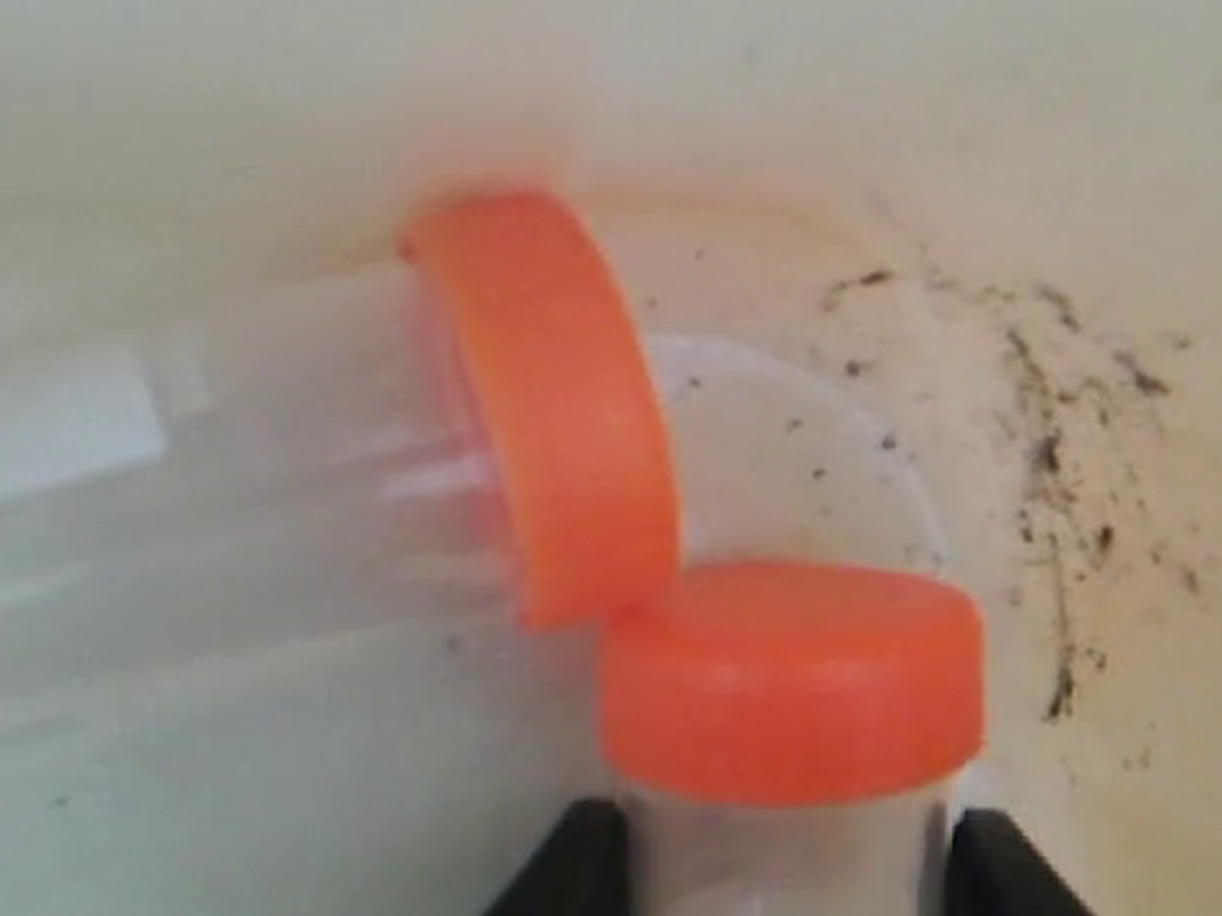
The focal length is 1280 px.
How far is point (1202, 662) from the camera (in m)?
0.122
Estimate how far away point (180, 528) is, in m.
0.111
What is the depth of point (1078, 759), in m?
0.139
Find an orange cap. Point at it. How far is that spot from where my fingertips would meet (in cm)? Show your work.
Where the fingertips would meet: pixel (789, 899), depth ~ 12.0 cm
Orange cap: pixel (520, 278), depth ~ 9.5 cm
Ahead = object depth - fingertip depth = 9.5 - 12.0 = -2.5 cm
Right of the fingertips ~ -2.0 cm
Down from the fingertips ~ -5.3 cm
Straight-line distance = sqrt(ahead**2 + right**2 + down**2) = sqrt((-2.5)**2 + (-2.0)**2 + (-5.3)**2) = 6.2 cm
